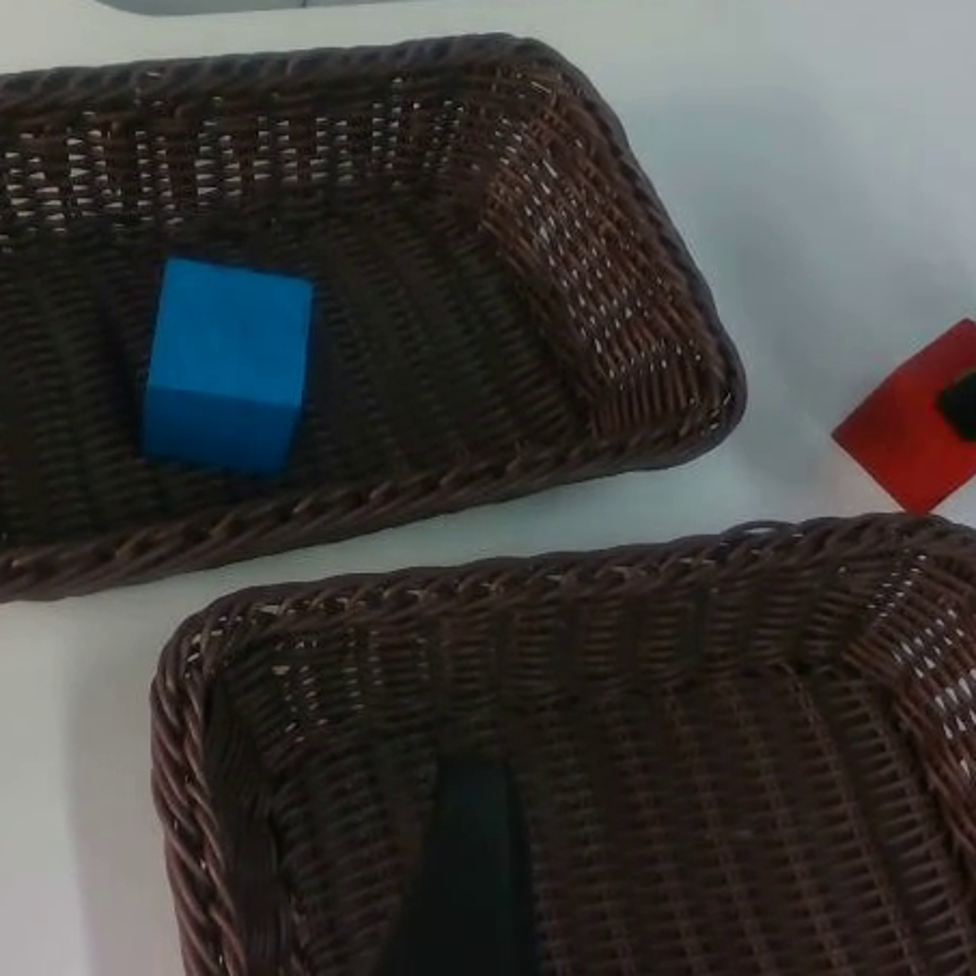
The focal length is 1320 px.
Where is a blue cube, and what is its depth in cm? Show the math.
Pixel: (231, 345)
Opposite edges: (213, 465), (244, 269)
Apparent size = sqrt((244 - 213)^2 + (465 - 269)^2) = 198 px
Physical size ≈ 6.7 cm
Depth = focal length * physical size / apparent size = 1320 * 6.7 / 198 = 44.7 cm
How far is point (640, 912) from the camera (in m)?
0.416
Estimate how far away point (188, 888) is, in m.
0.343
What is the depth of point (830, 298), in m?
0.584
